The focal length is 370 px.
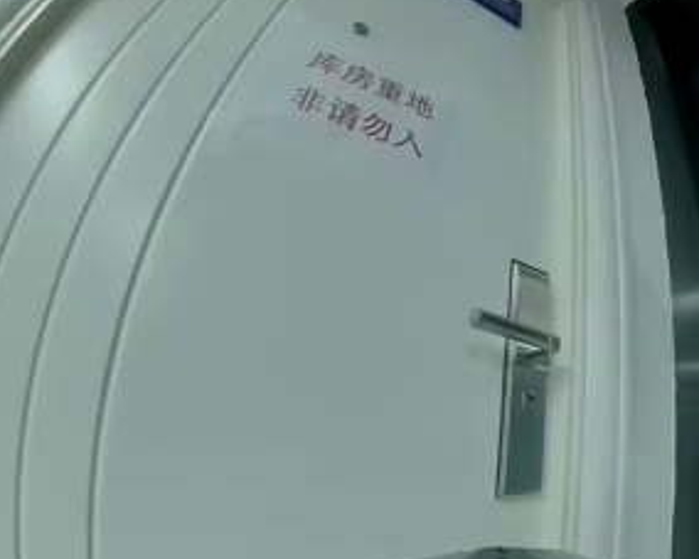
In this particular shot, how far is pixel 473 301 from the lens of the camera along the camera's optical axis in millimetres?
461

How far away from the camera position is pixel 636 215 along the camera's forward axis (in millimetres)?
569

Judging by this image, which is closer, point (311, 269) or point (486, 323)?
point (486, 323)

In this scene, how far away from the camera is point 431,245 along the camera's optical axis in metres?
0.48

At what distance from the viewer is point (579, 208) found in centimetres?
53.6

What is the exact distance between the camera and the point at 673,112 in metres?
0.67

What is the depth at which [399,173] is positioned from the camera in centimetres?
50.4

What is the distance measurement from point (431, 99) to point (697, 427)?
2.313 feet

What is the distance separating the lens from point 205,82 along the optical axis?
0.49 metres

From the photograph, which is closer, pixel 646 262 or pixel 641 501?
pixel 641 501

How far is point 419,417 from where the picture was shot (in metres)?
0.40

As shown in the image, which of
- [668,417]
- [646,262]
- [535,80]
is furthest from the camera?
[535,80]

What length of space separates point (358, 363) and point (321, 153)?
0.26m

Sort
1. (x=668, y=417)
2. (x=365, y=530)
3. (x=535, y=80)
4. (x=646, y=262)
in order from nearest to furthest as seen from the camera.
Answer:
(x=365, y=530)
(x=668, y=417)
(x=646, y=262)
(x=535, y=80)

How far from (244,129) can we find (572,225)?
0.48 metres

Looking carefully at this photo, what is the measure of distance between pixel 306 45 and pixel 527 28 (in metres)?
0.53

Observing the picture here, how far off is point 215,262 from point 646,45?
126.7 cm

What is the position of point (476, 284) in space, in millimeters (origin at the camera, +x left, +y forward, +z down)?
(-162, 471, 3)

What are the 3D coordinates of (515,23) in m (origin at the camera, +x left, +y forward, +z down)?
(-0.305, 0.720, -0.585)

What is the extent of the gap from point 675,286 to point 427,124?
554 mm

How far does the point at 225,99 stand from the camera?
48.6 cm

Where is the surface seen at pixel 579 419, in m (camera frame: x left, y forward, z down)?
(-0.296, 0.399, 0.182)

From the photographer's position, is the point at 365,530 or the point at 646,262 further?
the point at 646,262
